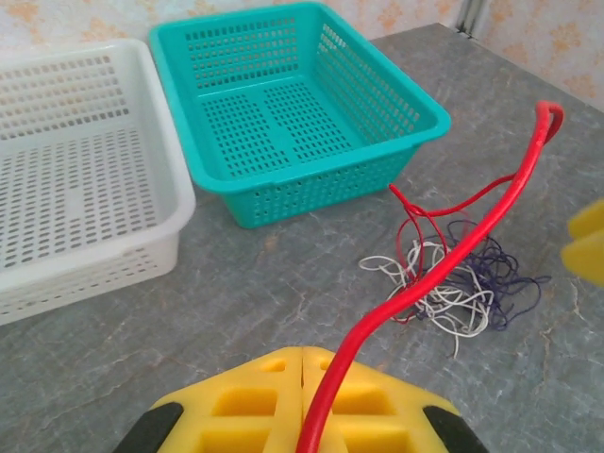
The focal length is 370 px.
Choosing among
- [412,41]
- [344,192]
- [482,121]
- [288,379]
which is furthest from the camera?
[412,41]

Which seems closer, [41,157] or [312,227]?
[312,227]

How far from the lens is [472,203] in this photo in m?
0.442

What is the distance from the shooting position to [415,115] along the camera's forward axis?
40.4 cm

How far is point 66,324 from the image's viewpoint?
34.2 cm

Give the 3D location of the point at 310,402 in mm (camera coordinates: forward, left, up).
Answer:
(67, -2, -32)

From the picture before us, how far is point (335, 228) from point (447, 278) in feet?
0.419

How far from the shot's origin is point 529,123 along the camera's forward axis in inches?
21.45

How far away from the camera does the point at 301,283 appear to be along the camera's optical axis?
0.372 m

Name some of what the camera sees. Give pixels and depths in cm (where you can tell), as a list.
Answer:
- red cable [429, 278]
- knot [463, 283]: 37.3 cm
- teal basket [312, 193]: 38.6 cm

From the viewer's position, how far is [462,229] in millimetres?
416

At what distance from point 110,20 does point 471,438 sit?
1.941 ft

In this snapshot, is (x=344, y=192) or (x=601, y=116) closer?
(x=344, y=192)

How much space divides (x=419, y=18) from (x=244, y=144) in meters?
0.499

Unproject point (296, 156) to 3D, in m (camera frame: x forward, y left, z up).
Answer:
(0.487, 0.001, 0.093)

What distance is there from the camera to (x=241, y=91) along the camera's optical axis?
582mm

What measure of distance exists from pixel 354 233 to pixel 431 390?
17.3 cm

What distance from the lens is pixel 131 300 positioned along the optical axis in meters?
0.358
